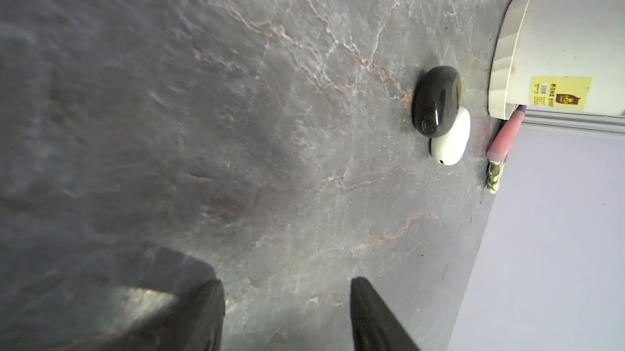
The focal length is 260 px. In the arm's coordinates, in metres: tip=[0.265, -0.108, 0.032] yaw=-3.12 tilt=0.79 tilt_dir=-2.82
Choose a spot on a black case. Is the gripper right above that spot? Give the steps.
Black case: pixel (435, 100)
Spot straight below the gripper: (250, 269)
Gap right in the picture ≈ 0.145 m
Gap up in the picture ≈ 0.059 m
Picture right, in the arm's axes = (cos(yaw), sin(yaw)) = (cos(-3.12), sin(-3.12)) = (-1.000, -0.022)
Picture up, in the arm's axes = (-sin(yaw), cos(yaw)) = (0.022, -1.000)
Move = gap right × picture right + gap up × picture up = 0.145 × (-1.000, -0.022) + 0.059 × (0.022, -1.000) = (-0.144, -0.062) m
Goal = tip + move = (0.265, -0.108) + (-0.144, -0.062) = (0.121, -0.170) m
Distance to move = √((-0.144)² + (-0.062)²) = 0.157 m
Lined up (within 0.02 m)? 0.157 ≥ 0.02, so no
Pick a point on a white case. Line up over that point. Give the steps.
White case: pixel (451, 141)
Spot straight below the gripper: (250, 269)
Gap right in the picture ≈ 0.198 m
Gap up in the picture ≈ 0.024 m
Picture right, in the arm's axes = (cos(yaw), sin(yaw)) = (cos(-3.12), sin(-3.12)) = (-1.000, -0.022)
Picture up, in the arm's axes = (-sin(yaw), cos(yaw)) = (0.022, -1.000)
Move = gap right × picture right + gap up × picture up = 0.198 × (-1.000, -0.022) + 0.024 × (0.022, -1.000) = (-0.197, -0.028) m
Goal = tip + move = (0.265, -0.108) + (-0.197, -0.028) = (0.068, -0.136) m
Distance to move = √((-0.197)² + (-0.028)²) = 0.199 m
Lined up before the move (within 0.02 m)? 0.199 ≥ 0.02, so no
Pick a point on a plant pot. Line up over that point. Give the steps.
Plant pot: pixel (563, 51)
Spot straight below the gripper: (250, 269)
Gap right in the picture ≈ 0.393 m
Gap up in the picture ≈ 0.101 m
Picture right, in the arm's axes = (cos(yaw), sin(yaw)) = (cos(-3.12), sin(-3.12)) = (-1.000, -0.022)
Picture up, in the arm's axes = (-sin(yaw), cos(yaw)) = (0.022, -1.000)
Move = gap right × picture right + gap up × picture up = 0.393 × (-1.000, -0.022) + 0.101 × (0.022, -1.000) = (-0.391, -0.110) m
Goal = tip + move = (0.265, -0.108) + (-0.391, -0.110) = (-0.126, -0.218) m
Distance to move = √((-0.391)² + (-0.110)²) = 0.406 m
Lined up before the move (within 0.02 m)? 0.406 ≥ 0.02, so no
